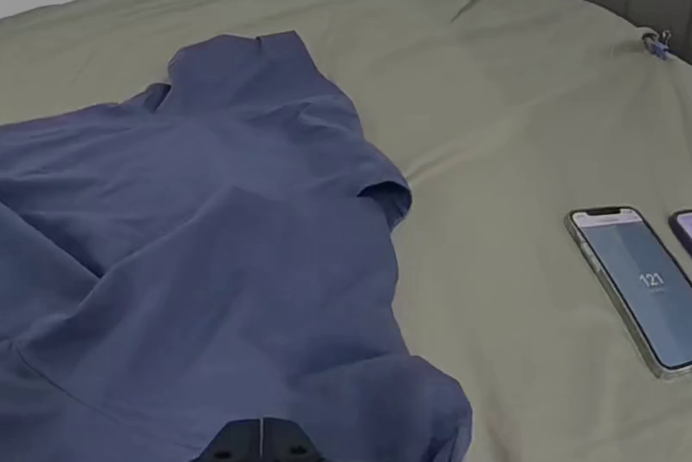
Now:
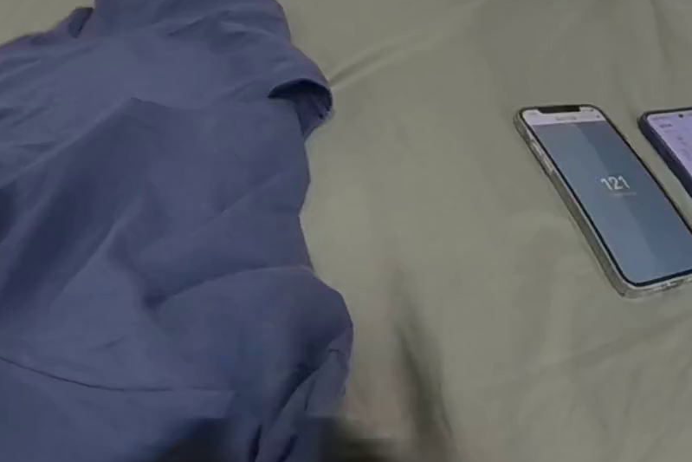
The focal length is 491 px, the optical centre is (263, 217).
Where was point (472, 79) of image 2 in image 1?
[528, 181]
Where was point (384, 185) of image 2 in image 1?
[460, 281]
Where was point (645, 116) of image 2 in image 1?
[675, 216]
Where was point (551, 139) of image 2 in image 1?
[597, 239]
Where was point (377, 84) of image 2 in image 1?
[446, 184]
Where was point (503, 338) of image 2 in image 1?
[565, 415]
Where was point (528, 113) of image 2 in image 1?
[577, 216]
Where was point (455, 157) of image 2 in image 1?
[518, 256]
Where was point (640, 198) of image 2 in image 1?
[672, 292]
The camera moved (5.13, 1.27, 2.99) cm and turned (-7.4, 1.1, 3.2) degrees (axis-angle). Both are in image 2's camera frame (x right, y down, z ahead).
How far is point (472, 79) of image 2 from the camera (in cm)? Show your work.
Same point in image 1: (528, 181)
Lens distortion: too large to triangulate
Depth ≈ 32.0 cm
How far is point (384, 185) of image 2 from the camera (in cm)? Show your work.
Same point in image 1: (460, 281)
Lens distortion: too large to triangulate
Depth ≈ 25.9 cm
